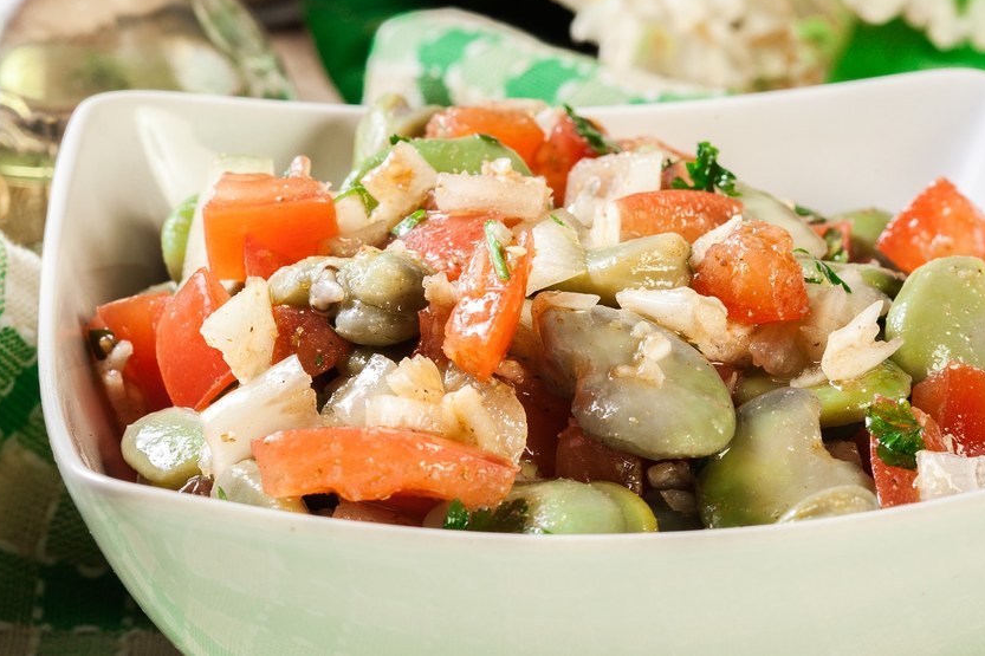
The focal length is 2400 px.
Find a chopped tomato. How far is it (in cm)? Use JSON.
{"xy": [381, 466], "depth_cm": 25.0}
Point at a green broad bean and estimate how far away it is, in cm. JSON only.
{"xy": [635, 383], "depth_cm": 25.9}
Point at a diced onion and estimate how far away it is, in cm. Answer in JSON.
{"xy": [259, 411], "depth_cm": 26.0}
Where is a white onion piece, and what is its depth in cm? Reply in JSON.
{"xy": [692, 320], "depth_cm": 27.0}
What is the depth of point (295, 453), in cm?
25.1
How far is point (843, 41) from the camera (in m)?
0.45
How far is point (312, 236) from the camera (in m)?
0.29
